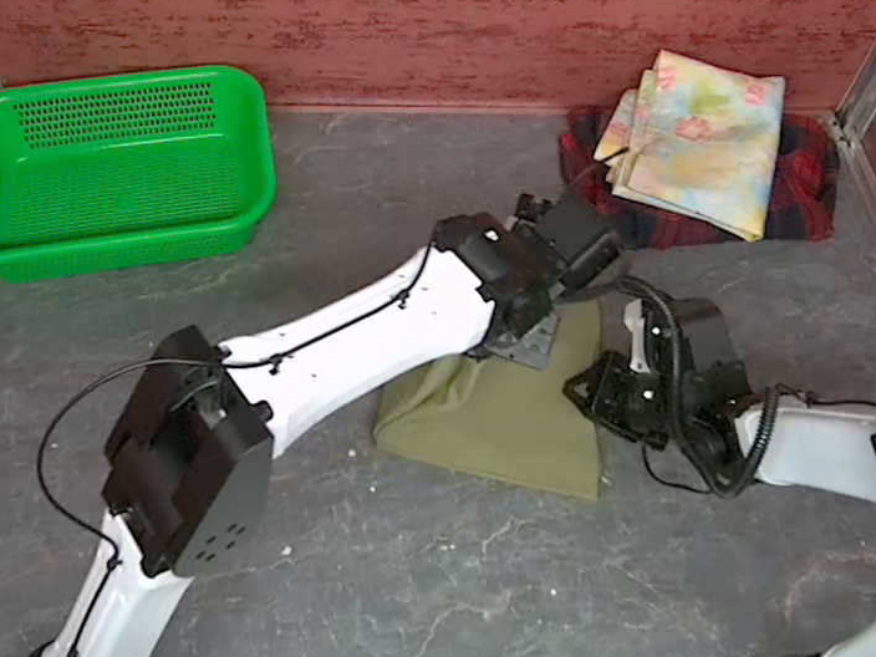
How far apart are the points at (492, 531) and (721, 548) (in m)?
0.222
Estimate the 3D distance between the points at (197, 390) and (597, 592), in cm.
50.0
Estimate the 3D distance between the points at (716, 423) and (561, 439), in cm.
20.9
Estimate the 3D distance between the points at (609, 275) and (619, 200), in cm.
9.1
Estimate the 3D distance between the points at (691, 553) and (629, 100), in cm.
56.4
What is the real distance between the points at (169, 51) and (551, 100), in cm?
52.8
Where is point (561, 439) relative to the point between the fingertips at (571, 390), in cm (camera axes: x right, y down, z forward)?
-2.4, 3.5, -6.9
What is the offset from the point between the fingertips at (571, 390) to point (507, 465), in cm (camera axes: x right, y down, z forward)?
-7.9, 6.1, -6.9
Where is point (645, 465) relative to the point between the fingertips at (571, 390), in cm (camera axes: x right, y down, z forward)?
4.3, 4.4, -12.5
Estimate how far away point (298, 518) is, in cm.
88.4
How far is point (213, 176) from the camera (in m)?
1.162
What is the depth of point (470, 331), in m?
0.604
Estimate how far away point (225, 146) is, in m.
1.182
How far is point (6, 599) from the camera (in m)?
0.832
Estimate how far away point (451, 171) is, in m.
1.178
